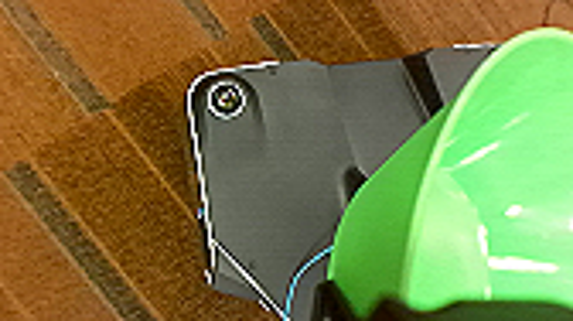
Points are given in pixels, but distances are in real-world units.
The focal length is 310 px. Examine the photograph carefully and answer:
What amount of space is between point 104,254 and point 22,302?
0.163 m

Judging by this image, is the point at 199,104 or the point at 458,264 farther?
the point at 199,104

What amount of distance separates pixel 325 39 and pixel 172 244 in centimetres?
64.1

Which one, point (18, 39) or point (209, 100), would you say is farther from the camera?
point (18, 39)

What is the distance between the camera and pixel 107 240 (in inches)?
25.34

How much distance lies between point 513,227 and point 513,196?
0.67 inches

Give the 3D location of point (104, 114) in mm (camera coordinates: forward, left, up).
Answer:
(677, 399, 101)

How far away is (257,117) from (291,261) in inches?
8.13

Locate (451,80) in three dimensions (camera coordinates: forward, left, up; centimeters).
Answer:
(55.2, -29.5, 14.4)

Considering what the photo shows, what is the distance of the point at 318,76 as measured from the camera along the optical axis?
491 mm

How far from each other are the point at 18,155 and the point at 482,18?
129.6 cm

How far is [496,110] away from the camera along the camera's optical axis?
0.516 feet

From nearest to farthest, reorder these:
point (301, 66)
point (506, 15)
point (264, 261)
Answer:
point (264, 261) → point (301, 66) → point (506, 15)

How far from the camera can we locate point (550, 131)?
0.538ft

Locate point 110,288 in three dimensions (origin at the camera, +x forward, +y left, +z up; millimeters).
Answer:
(634, 360, -262)

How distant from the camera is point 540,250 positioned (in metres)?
0.168

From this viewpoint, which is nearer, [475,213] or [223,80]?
[475,213]

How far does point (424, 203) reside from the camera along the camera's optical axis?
4.04 inches

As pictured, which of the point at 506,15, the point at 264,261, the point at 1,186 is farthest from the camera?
the point at 506,15

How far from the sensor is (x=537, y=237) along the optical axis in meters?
0.167

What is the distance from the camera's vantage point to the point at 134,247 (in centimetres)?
65.3

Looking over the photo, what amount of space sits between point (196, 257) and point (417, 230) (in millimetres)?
650

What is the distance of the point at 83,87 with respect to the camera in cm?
67.7
